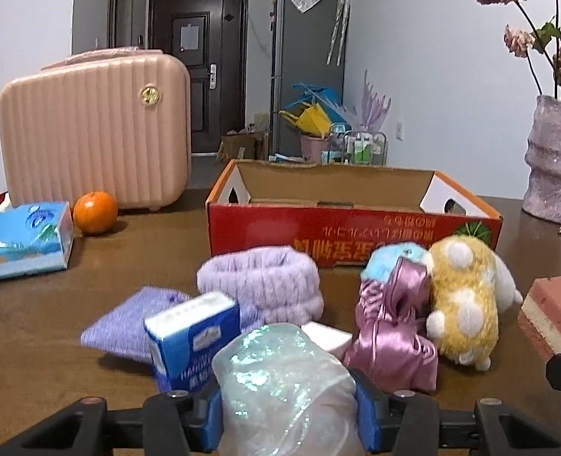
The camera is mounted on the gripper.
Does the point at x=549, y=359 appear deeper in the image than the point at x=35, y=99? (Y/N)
N
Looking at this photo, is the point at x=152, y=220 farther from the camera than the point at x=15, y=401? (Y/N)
Y
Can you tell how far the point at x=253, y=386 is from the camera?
Close to 11.2 cm.
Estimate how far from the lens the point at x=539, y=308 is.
Roughly 17.7 cm from the viewpoint.
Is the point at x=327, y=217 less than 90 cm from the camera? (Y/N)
Y
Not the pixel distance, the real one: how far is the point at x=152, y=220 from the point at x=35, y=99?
That's roughly 26.4 cm.
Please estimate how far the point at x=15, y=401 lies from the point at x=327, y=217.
Roughly 32.6 cm.
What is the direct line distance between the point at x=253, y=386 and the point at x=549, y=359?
They're about 16.1 cm apart.
